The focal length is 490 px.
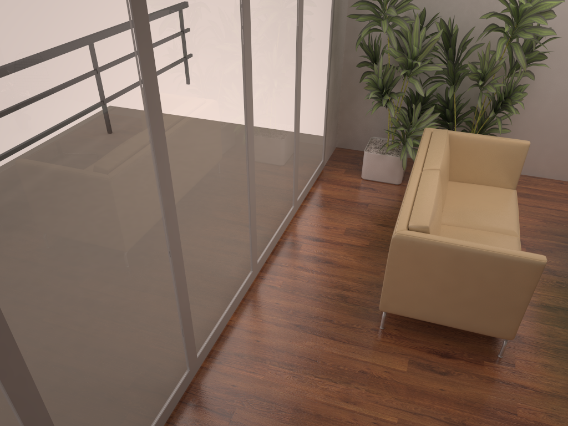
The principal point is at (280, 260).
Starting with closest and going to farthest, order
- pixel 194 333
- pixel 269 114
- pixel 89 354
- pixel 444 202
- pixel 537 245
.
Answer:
pixel 89 354, pixel 194 333, pixel 269 114, pixel 444 202, pixel 537 245

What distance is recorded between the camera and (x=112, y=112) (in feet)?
5.90

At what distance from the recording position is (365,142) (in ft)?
18.6

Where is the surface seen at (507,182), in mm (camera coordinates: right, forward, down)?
(1955, 4208, -669)

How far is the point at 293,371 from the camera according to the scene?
3.11 m

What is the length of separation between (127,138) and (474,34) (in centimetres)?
408

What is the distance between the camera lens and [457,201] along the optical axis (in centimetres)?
402

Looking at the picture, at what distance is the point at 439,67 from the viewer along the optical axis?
4.13 m

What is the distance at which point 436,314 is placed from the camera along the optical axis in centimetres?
318

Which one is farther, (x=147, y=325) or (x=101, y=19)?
(x=147, y=325)

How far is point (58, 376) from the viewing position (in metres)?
1.81

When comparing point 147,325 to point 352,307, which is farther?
point 352,307

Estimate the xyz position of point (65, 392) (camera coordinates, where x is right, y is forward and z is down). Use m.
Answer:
(-0.82, 1.87, 0.51)

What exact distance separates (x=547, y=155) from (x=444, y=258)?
303cm

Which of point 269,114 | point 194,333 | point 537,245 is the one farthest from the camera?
point 537,245

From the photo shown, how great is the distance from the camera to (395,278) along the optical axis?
10.2 ft

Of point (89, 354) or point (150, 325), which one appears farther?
point (150, 325)

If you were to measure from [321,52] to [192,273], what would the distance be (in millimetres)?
2648

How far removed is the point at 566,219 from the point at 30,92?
4.63 metres

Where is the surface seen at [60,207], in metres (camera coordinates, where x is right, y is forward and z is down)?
(-0.74, 1.64, -0.18)

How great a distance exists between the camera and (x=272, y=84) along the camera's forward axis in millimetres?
3313

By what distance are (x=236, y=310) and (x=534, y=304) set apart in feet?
7.23

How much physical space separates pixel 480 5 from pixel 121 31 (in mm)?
4012
